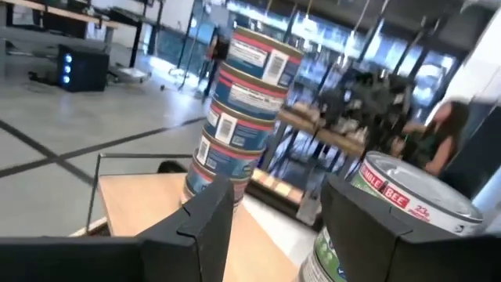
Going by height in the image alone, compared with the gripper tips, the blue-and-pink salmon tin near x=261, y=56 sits higher.
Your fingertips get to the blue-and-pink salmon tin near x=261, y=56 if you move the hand 0.2 centimetres to the left, 5.1 centimetres up and 17.4 centimetres forward.
